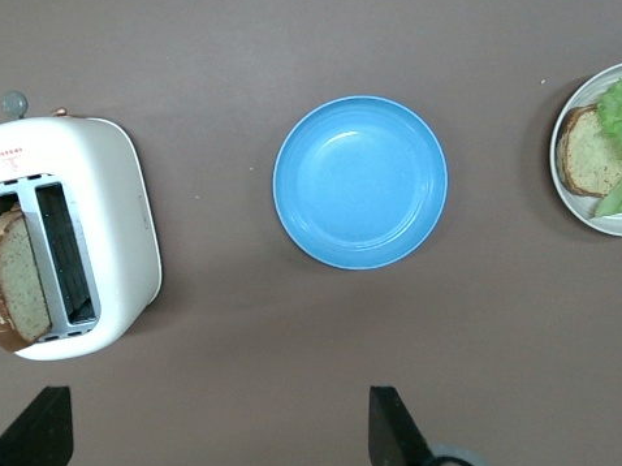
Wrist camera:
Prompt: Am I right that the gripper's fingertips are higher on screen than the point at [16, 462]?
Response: yes

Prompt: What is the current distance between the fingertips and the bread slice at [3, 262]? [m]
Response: 0.301 meters

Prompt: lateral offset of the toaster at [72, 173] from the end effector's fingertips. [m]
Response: 0.151 meters left

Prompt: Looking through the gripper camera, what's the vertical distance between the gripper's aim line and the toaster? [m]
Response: 0.066 meters up

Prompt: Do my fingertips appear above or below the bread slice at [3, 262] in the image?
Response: below

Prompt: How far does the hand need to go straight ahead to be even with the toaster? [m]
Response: 0.286 meters

